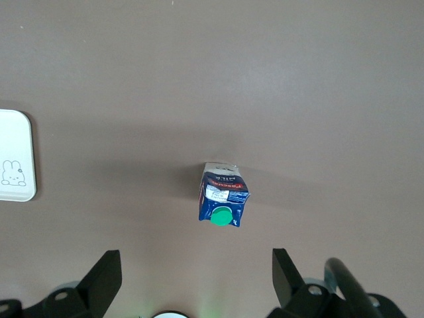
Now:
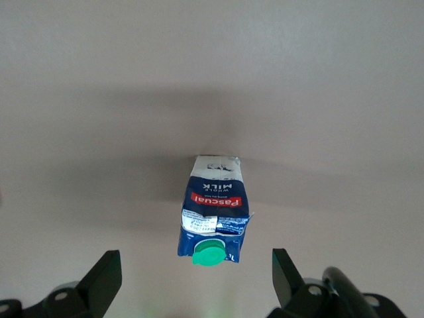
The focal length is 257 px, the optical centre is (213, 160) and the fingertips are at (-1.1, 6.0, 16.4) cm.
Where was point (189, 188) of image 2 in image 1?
[207, 177]
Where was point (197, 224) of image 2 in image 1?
[216, 194]
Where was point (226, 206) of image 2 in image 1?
[233, 188]
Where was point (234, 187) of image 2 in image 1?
[237, 179]
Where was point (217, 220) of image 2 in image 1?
[229, 192]
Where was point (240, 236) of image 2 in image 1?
[242, 205]
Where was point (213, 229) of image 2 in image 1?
[225, 199]
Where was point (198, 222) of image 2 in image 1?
[217, 193]
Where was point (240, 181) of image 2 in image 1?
[240, 177]
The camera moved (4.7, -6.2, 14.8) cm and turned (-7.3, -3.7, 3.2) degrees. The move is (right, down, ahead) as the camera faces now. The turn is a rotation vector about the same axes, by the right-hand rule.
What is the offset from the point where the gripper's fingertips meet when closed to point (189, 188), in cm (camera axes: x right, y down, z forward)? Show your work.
In image 1: (207, 177)
Lens distortion: small
With the camera's turn undone = (207, 177) rotated by (7.3, 3.7, -3.2) degrees = (224, 144)
Shift in y = 144 - 188 = -44 px
Pixels from centre = 144 - 160 = -16 px
Depth = (focal length × move down - pixels from centre × move ahead) / shift = (257 × (-6.2) - (-16) × 14.8) / (-44) = (-1593.4 - (-236.8)) / (-44) = -1356.6 / (-44) = 30.8 cm
Right of the camera = (x - centre x) × depth / focal length = (189 - 213) × 30.8 / 257 = -2.9 cm
Down from the camera = (y - centre y) × depth / focal length = (188 - 160) × 30.8 / 257 = 3.4 cm
Offset = (right, down, depth) - fingertips = (-2.9, 3.4, 30.8) - (-1.1, 6.0, 16.4) = (-1.8, -2.6, 14.4) cm
Would closing now pinch that exact spot? no
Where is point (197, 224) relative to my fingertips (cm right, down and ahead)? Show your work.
In image 1: (216, 194)
Lens distortion: small
With the camera's turn undone = (216, 194) rotated by (7.3, 3.7, -3.2) degrees = (234, 160)
Shift in y = 160 - 224 = -64 px
Pixels from centre = 160 - 160 = 0 px
Depth = (focal length × move down - pixels from centre × move ahead) / shift = (257 × (-6.2) - 0 × 14.8) / (-64) = (-1593.4 - 0) / (-64) = -1593.4 / (-64) = 24.9 cm
Right of the camera = (x - centre x) × depth / focal length = (197 - 213) × 24.9 / 257 = -1.6 cm
Down from the camera = (y - centre y) × depth / focal length = (224 - 160) × 24.9 / 257 = 6.2 cm
Offset = (right, down, depth) - fingertips = (-1.6, 6.2, 24.9) - (-1.1, 6.0, 16.4) = (-0.5, 0.2, 8.5) cm
Would closing now pinch that exact spot? no
